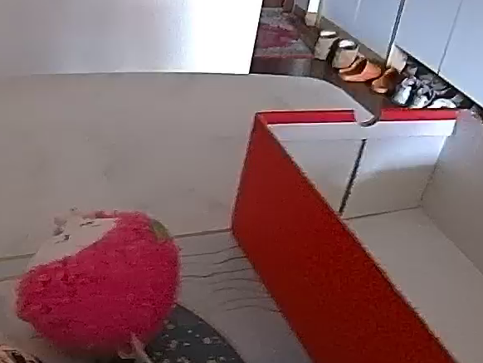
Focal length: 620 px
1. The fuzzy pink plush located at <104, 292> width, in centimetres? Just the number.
7.7
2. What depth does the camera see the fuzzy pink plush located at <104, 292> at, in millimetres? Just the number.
321
